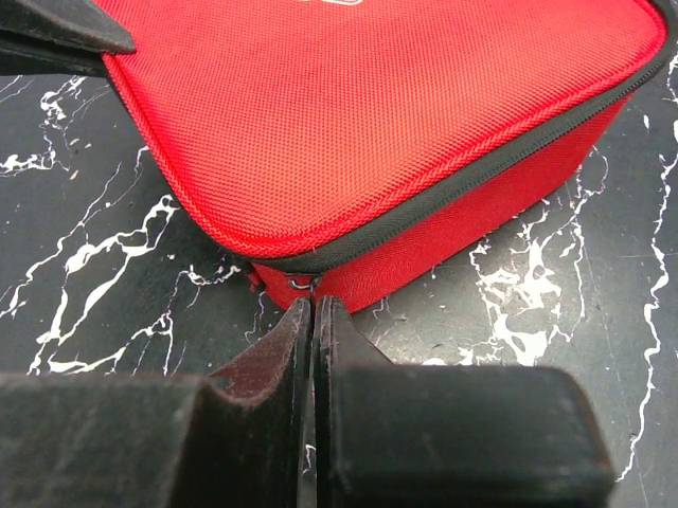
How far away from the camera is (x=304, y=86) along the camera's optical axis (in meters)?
0.159

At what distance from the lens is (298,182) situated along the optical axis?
0.143 metres

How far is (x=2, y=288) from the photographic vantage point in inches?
9.68

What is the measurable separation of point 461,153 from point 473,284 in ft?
0.338

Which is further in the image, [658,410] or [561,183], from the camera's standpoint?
[561,183]

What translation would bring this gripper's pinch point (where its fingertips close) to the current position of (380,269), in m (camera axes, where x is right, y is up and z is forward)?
(0.026, 0.012, 0.035)

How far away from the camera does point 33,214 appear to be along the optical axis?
0.265 meters

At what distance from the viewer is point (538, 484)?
2.9 centimetres

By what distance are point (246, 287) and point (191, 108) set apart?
10.8 centimetres

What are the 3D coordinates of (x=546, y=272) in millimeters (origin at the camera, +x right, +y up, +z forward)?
(115, -8, 230)

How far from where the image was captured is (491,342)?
21.7cm

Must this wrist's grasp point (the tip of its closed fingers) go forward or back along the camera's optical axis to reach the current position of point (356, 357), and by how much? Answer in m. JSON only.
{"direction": "back", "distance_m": 0.062}

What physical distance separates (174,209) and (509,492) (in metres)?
0.263

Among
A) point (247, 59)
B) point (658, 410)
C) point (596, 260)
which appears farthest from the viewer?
point (596, 260)

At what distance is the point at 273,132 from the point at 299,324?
7.6 centimetres

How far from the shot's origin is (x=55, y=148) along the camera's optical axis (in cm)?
28.4

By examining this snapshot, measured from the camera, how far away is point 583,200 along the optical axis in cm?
24.6

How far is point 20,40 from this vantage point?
161 mm

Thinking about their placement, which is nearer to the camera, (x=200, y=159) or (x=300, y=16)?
(x=200, y=159)

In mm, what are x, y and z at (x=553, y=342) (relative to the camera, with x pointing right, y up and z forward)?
(111, -44, 216)

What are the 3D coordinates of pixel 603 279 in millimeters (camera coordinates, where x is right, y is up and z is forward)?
(145, -12, 226)

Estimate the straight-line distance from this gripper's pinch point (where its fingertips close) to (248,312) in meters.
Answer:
0.093

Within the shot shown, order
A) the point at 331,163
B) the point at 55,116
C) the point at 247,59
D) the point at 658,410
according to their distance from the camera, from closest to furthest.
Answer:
the point at 331,163, the point at 247,59, the point at 658,410, the point at 55,116

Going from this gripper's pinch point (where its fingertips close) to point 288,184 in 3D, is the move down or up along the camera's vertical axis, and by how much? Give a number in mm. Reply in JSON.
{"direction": "up", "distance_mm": 42}

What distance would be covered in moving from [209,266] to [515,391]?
9.03 inches

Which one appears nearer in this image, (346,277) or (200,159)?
(200,159)

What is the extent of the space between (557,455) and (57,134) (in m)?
0.350
